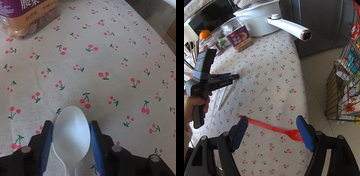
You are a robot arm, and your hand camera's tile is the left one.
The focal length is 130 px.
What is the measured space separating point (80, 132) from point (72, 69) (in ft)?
0.246

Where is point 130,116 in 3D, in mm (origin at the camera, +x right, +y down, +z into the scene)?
(49, 31, 141)

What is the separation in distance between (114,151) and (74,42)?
0.148 meters

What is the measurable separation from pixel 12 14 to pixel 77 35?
0.096 metres

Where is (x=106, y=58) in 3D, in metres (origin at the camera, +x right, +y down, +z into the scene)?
(0.025, -0.040, 0.171)

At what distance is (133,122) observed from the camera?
0.454 ft

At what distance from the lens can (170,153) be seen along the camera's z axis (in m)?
0.125

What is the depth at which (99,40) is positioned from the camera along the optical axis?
0.603 feet

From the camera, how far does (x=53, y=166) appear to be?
4.18 inches

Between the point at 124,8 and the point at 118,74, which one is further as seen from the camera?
the point at 124,8

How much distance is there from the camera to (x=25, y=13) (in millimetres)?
132

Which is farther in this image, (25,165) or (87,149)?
(87,149)

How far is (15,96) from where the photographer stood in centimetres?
13.1

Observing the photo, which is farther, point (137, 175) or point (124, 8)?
point (124, 8)

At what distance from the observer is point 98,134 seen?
99mm

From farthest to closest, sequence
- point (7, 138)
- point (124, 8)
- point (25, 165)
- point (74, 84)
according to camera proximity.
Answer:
point (124, 8), point (74, 84), point (7, 138), point (25, 165)

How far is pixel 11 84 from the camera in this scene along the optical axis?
0.136m

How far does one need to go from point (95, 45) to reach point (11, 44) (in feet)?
0.402

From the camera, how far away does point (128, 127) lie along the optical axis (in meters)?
0.135

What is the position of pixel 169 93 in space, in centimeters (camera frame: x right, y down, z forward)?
(11.9, 0.6, 16.3)

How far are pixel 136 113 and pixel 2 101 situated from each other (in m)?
0.156

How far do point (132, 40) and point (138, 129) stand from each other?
0.460 ft

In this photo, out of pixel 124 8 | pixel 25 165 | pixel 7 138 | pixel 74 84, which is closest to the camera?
pixel 25 165
